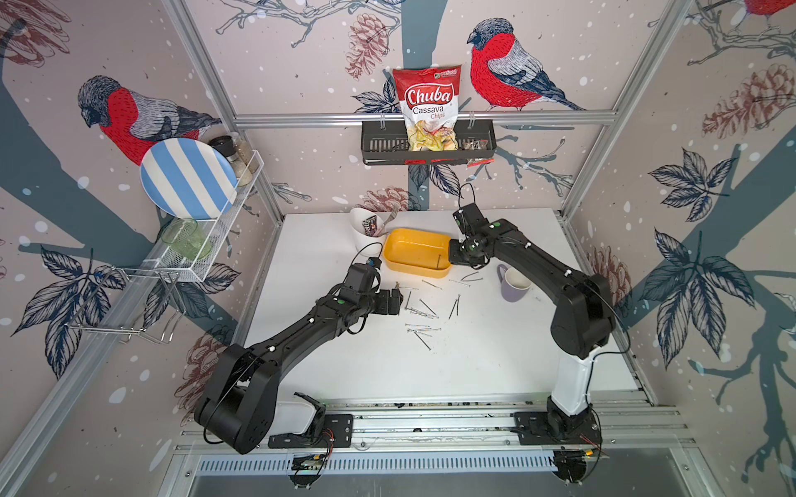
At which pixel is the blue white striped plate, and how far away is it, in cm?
(190, 178), 74.6 cm
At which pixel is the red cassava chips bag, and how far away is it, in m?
(428, 95), 0.813 m
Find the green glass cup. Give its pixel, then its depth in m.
(184, 234), 0.703 m
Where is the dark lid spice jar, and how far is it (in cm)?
(225, 144), 80.9 cm
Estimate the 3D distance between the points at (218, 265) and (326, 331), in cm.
54.4
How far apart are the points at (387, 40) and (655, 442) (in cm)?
123.3
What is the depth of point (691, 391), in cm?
74.1
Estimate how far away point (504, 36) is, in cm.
81.0
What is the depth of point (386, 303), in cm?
77.9
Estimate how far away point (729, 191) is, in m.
0.64
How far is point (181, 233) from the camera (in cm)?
70.1
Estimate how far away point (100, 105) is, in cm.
57.6
